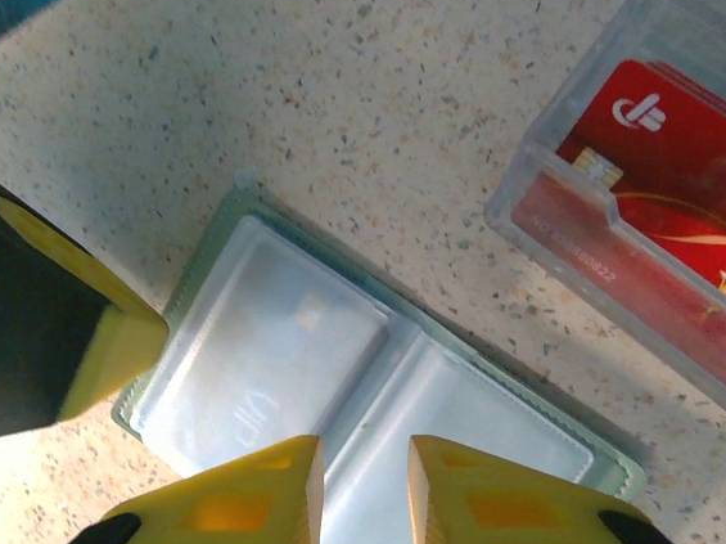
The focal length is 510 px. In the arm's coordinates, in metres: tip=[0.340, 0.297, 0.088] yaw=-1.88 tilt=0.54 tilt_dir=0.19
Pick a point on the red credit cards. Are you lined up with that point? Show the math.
Red credit cards: pixel (677, 153)
Spot straight below the gripper: (424, 386)
Error right in the image ≈ 0.061 m
Error up in the image ≈ 0.061 m
Image right, in the arm's axes = (cos(yaw), sin(yaw)) = (cos(-1.88), sin(-1.88)) = (-0.304, -0.953)
Image up, in the arm's axes = (-sin(yaw), cos(yaw)) = (0.953, -0.304)
Move = error right × image right + error up × image up = 0.061 × (-0.304, -0.953) + 0.061 × (0.953, -0.304) = (0.040, -0.077) m
Goal = tip + move = (0.340, 0.297) + (0.040, -0.077) = (0.380, 0.220) m
Distance to move = √(0.040² + (-0.077)²) = 0.087 m
Lined up (within 0.02 m)? 0.087 ≥ 0.02, so no
